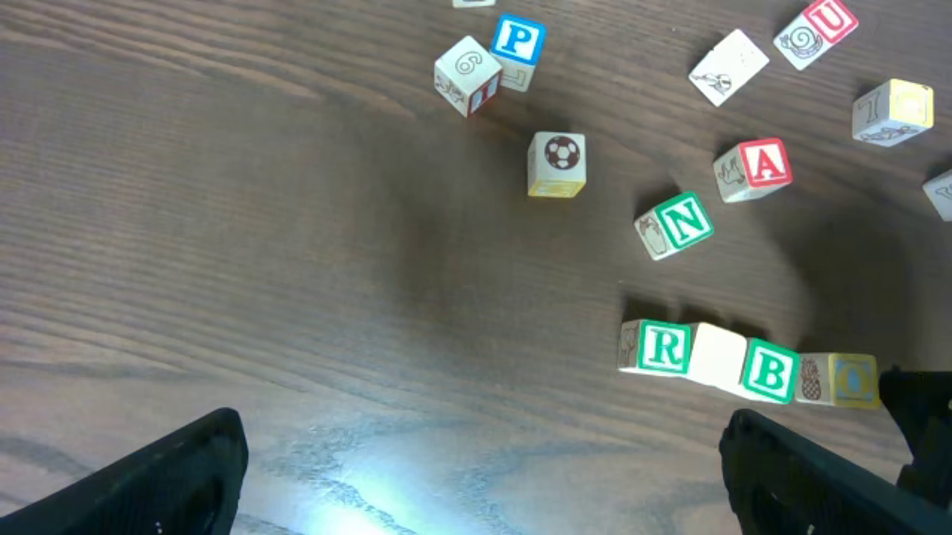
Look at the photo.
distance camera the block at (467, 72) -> about 28.9 cm
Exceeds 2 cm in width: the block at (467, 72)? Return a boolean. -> true
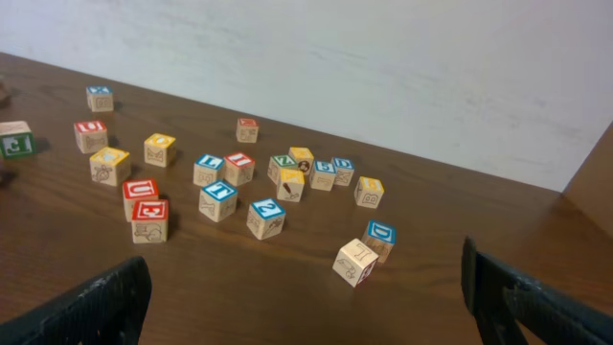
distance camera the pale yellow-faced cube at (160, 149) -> about 39.2 cm
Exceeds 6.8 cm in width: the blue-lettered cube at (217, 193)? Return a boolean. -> false
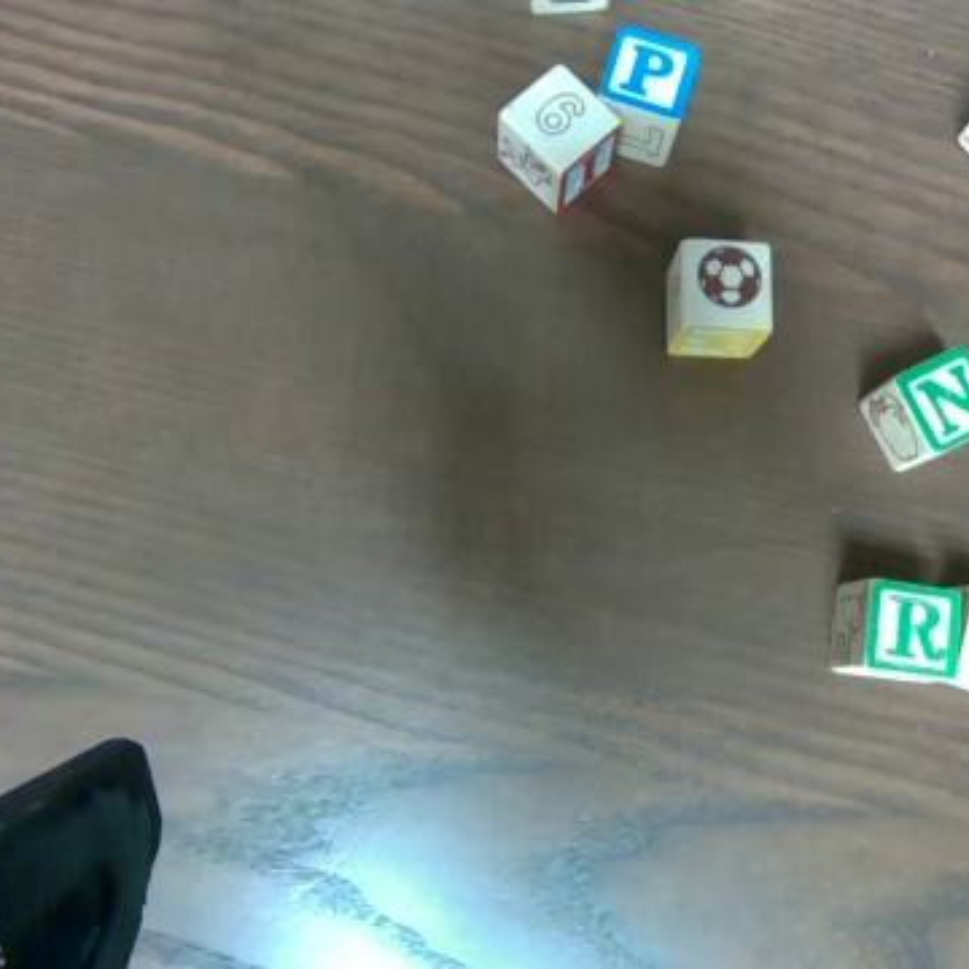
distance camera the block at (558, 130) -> about 28.9 cm
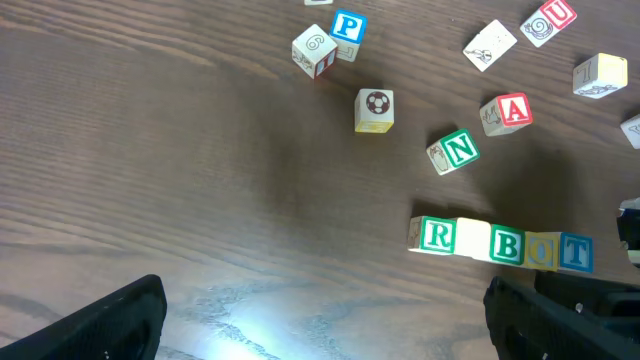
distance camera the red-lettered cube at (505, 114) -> about 29.3 cm
